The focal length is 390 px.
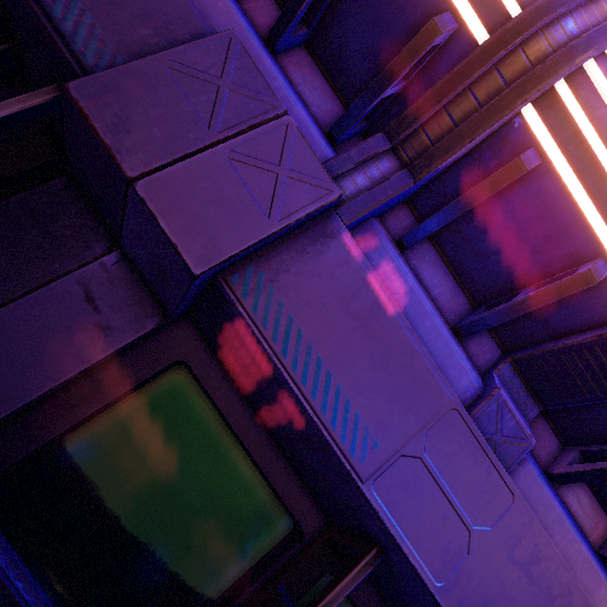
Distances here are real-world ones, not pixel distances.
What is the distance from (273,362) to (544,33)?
1893 mm

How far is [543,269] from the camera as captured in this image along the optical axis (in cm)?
213

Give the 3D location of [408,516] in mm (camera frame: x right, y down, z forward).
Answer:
(475, 966, 1688)

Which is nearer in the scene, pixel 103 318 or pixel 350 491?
pixel 350 491

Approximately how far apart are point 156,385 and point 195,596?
1.14 metres

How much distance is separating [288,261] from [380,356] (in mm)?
614

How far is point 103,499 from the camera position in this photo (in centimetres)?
203

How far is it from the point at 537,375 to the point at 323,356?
153cm

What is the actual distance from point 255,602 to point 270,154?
2.15 metres

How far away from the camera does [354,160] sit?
1970 mm

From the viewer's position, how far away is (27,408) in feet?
6.04

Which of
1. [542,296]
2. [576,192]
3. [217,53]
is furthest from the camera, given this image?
[542,296]

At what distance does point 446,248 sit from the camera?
8.16ft

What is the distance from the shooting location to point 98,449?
6.78 ft

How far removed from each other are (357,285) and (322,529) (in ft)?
4.48

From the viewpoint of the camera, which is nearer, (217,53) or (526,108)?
(217,53)

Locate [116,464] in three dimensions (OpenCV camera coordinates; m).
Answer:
(-0.98, 0.85, 2.07)

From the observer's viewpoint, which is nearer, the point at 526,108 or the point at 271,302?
the point at 271,302

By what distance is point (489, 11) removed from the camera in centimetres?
184

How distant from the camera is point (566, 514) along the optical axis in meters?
2.26

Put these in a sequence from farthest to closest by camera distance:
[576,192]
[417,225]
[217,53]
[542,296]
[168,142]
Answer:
[417,225] > [542,296] > [576,192] > [217,53] > [168,142]

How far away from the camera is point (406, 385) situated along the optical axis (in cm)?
181

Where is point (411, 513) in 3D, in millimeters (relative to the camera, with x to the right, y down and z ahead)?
(494, 954, 1695)
